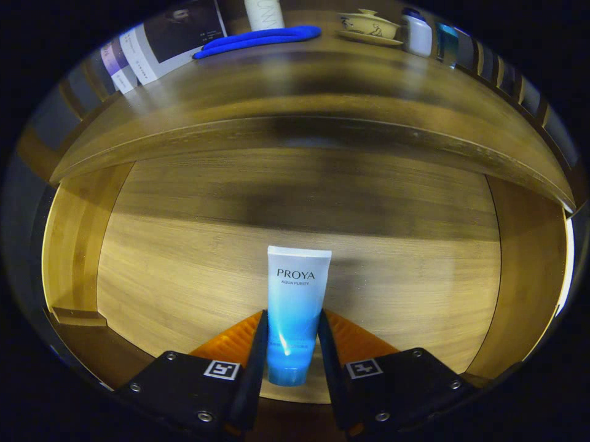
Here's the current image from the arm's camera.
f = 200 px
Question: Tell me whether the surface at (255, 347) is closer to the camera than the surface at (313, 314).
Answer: Yes

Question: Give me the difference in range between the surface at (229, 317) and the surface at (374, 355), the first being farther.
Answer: 68 millimeters

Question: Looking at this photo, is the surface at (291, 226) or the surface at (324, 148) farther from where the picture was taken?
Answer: The surface at (324, 148)

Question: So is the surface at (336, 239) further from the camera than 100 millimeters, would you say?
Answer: Yes

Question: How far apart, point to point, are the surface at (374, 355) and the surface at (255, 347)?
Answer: 64 millimeters

